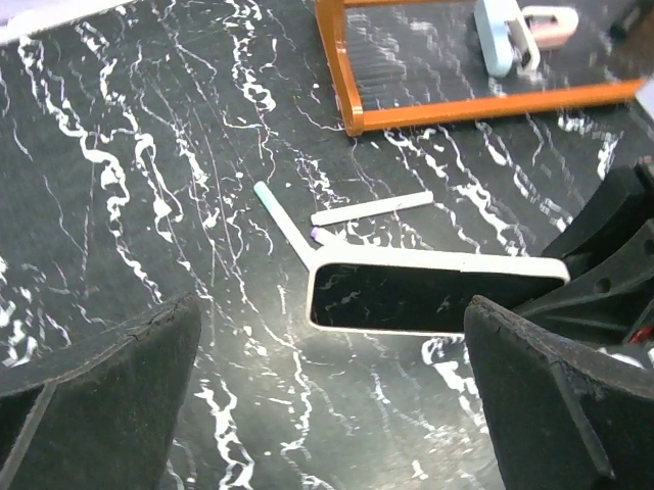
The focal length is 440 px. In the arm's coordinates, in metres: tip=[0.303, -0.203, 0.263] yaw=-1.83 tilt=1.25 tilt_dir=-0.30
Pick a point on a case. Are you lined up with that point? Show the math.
Case: at (434, 294)
Where the gripper would land, going straight down: (301, 373)
Error right in the picture ≈ 0.070 m
Error up in the picture ≈ 0.031 m
Picture right, in the arm's axes = (cos(yaw), sin(yaw)) = (cos(-1.83), sin(-1.83)) = (-0.256, -0.967)
Picture up, in the arm's axes = (-sin(yaw), cos(yaw)) = (0.967, -0.256)
Move = error right × picture right + error up × picture up = 0.070 × (-0.256, -0.967) + 0.031 × (0.967, -0.256) = (0.012, -0.076) m
Goal = tip + move = (0.303, -0.203) + (0.012, -0.076) = (0.315, -0.279) m
Length of the move = √(0.012² + (-0.076)²) = 0.077 m
Lined up (within 0.02 m)? 0.077 ≥ 0.02, so no
